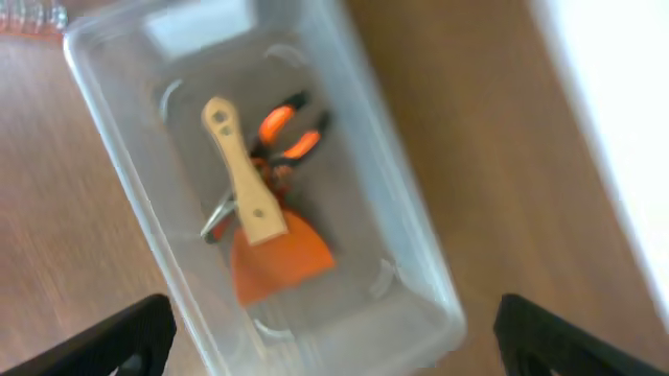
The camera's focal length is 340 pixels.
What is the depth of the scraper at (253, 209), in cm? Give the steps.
Physical span ≈ 18.8 cm
Opposite edges: (205, 106), (289, 286)
Apparent span = √((289 − 205)² + (286 − 106)²) = 199 px
Distance = focal length × physical span ÷ apparent span = 340 × 18.8 ÷ 199 = 32.1 cm
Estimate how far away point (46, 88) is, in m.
0.324
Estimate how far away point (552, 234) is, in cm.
39.7
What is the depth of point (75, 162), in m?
0.326
